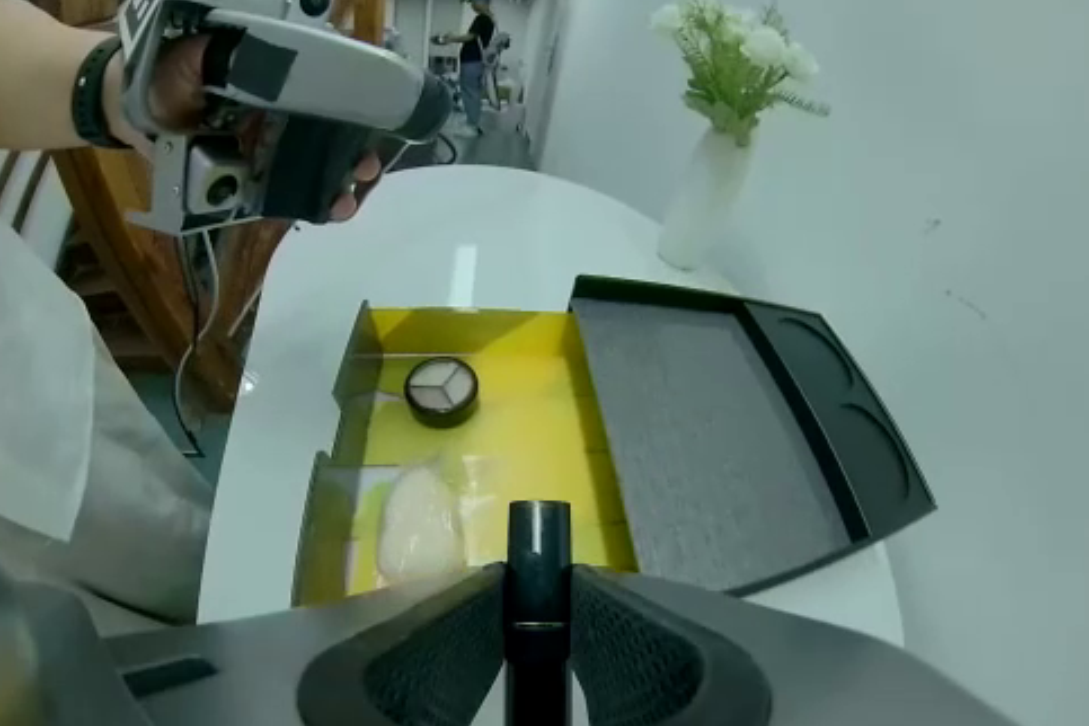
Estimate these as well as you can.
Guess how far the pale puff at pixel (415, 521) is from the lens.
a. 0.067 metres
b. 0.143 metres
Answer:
b.
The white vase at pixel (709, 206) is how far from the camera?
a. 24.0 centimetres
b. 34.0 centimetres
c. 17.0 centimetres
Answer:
b.
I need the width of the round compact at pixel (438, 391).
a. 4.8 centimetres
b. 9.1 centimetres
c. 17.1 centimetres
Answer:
a.
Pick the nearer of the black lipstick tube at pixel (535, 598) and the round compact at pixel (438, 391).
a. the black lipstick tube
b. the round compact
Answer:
a.
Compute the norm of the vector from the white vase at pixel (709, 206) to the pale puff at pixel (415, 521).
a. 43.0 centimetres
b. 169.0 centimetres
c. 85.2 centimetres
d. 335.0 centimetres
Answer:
a.
